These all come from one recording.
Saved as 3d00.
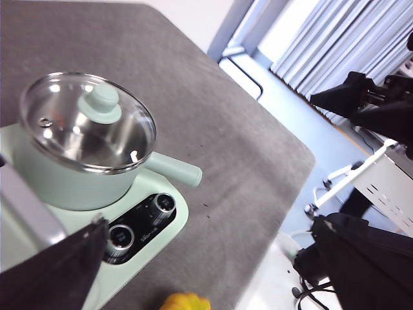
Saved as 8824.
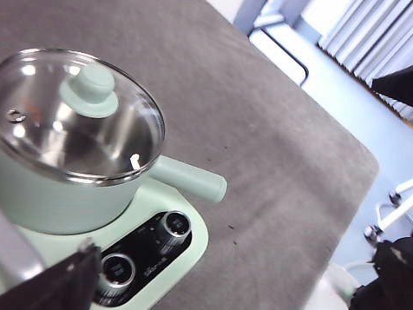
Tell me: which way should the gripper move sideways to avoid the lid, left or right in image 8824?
Right.

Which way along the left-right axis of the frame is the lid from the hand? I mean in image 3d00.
Left.

